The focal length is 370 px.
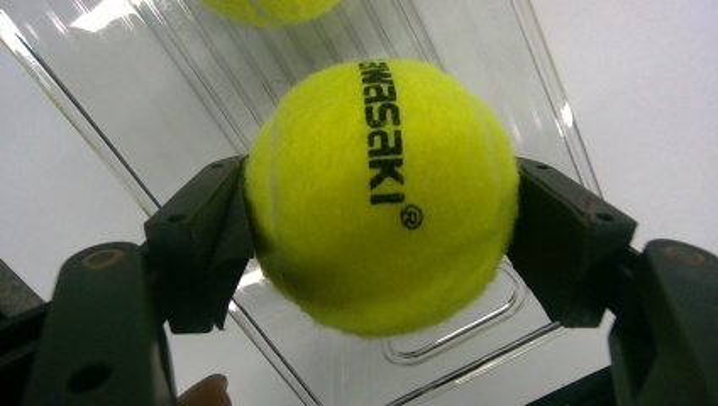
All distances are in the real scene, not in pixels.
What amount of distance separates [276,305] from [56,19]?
0.480ft

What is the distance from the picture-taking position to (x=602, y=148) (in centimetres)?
16.7

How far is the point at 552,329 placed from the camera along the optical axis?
7.82 inches

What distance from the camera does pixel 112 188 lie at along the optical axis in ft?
0.516

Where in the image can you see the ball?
[381,193]

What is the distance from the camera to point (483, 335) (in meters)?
0.197

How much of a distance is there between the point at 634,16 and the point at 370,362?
20.0cm

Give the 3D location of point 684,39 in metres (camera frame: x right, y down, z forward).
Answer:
(0.137, -0.069, 0.154)

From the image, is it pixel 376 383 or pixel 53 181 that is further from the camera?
pixel 376 383

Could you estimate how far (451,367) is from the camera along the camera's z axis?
8.00 inches

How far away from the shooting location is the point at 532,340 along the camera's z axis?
20.0 centimetres

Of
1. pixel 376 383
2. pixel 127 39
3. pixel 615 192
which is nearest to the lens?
pixel 127 39

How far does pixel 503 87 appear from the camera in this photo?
0.155 m

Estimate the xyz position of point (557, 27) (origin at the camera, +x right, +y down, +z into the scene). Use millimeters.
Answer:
(81, -72, 149)

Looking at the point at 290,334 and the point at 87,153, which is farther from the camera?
the point at 290,334

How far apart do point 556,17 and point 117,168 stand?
0.192 meters

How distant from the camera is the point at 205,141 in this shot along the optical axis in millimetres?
153

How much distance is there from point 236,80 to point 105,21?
51 millimetres
